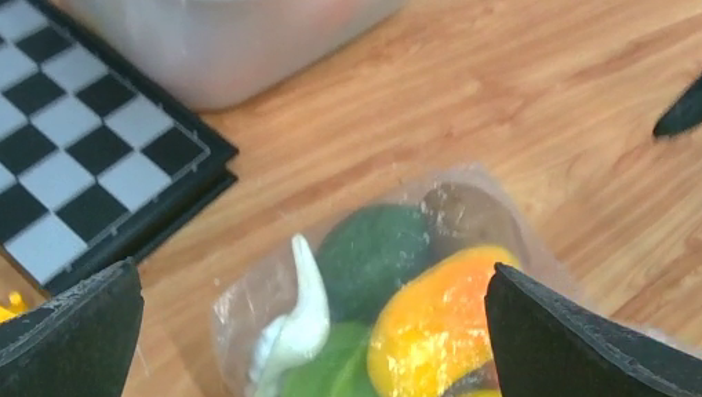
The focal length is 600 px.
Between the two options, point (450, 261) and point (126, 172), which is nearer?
point (450, 261)

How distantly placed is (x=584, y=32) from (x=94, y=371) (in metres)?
0.624

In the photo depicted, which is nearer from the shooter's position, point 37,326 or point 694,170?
point 37,326

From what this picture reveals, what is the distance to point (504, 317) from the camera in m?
0.137

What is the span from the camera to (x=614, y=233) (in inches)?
19.31

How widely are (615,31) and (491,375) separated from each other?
44.5 cm

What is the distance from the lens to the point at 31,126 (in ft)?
1.317

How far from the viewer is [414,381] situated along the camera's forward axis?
0.317 m

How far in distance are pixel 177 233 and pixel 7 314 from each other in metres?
0.121

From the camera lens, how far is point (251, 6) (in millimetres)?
382

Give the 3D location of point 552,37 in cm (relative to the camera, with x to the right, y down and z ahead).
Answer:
(20.2, -16.2, 61.4)

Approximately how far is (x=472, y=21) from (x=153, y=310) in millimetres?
417

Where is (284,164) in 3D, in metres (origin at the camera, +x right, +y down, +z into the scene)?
(-0.053, -0.027, 0.469)

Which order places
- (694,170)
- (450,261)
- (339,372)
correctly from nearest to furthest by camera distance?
(339,372) → (450,261) → (694,170)

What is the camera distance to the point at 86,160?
1.296ft

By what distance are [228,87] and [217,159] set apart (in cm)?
6.9

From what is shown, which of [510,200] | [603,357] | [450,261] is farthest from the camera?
[510,200]

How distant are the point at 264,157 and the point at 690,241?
1.163 feet

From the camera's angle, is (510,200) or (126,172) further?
(510,200)

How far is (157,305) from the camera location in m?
0.389

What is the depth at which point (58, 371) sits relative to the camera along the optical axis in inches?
3.83

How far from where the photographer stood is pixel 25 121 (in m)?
0.402

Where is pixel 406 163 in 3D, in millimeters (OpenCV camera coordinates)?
(44, -29, 491)
